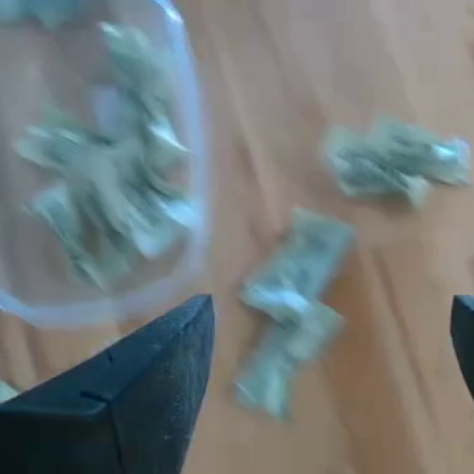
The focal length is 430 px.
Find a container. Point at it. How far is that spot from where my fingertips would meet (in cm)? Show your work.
Where the fingertips would meet: pixel (337, 311), depth ≈ 10.9 cm
Container: pixel (25, 66), depth ≈ 21.6 cm
Forward = object depth - fingertip depth = 21.6 - 10.9 = 10.7 cm
Right of the fingertips ≈ -14.9 cm
Down from the fingertips ≈ -10.7 cm
Total distance = √(forward² + right² + down²) = √(10.7² + (-14.9)² + (-10.7)²) = 21.2 cm
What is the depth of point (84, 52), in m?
0.219
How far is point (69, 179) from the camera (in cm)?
20.8
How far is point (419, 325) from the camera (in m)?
0.218
